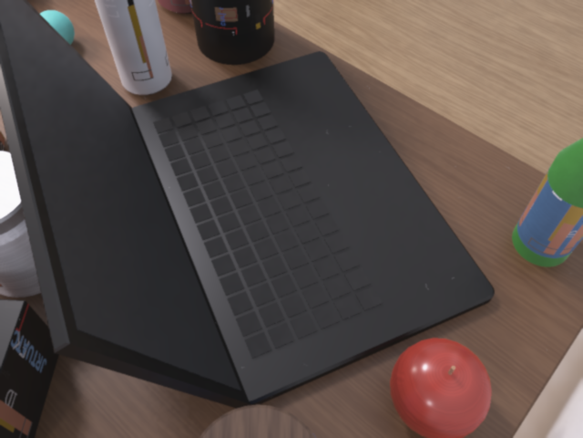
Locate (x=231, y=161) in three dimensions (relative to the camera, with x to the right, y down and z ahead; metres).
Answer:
(-0.056, -0.054, 0.537)

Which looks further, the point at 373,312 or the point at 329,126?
the point at 329,126

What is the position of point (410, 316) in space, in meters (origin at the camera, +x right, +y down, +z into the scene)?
(0.093, 0.076, 0.450)

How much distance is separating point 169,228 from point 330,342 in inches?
6.20

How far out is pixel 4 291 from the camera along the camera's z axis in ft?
1.510

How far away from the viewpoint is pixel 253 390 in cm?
41.8

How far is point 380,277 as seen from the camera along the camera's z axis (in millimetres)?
469

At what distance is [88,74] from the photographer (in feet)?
1.638

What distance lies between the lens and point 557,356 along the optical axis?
444 millimetres

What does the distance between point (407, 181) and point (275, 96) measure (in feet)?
0.538

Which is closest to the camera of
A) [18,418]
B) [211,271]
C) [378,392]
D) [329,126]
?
[18,418]

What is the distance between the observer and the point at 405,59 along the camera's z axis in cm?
187.5

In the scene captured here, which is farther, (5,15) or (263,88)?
(263,88)

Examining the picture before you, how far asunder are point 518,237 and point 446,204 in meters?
0.069

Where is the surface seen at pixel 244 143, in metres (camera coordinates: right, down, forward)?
(-0.045, -0.072, 0.549)

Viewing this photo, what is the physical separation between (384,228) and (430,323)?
9.2cm

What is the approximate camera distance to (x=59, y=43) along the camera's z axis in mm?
470

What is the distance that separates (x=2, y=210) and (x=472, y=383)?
0.338 metres

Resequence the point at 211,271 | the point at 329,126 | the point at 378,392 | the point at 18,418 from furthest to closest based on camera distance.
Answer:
the point at 329,126
the point at 211,271
the point at 378,392
the point at 18,418

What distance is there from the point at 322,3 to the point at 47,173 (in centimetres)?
189.7

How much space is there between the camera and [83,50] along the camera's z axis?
2.114 feet

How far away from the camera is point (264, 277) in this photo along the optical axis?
0.468 metres
